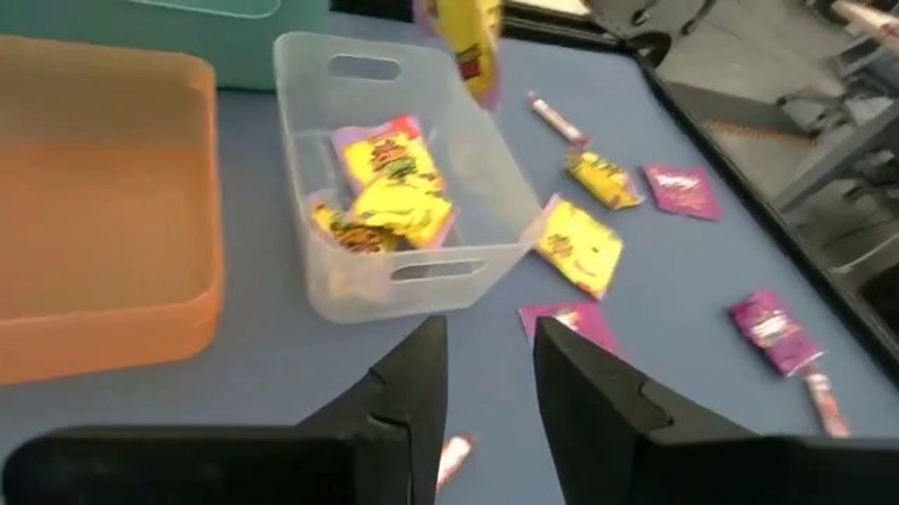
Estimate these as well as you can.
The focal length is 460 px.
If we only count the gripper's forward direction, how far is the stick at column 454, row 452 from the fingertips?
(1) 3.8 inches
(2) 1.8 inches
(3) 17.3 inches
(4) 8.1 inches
1
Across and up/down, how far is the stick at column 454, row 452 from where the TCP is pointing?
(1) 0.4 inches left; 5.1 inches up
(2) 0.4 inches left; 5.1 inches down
2
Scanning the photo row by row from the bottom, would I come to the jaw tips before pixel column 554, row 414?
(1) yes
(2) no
2
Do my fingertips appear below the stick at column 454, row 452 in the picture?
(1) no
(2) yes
1
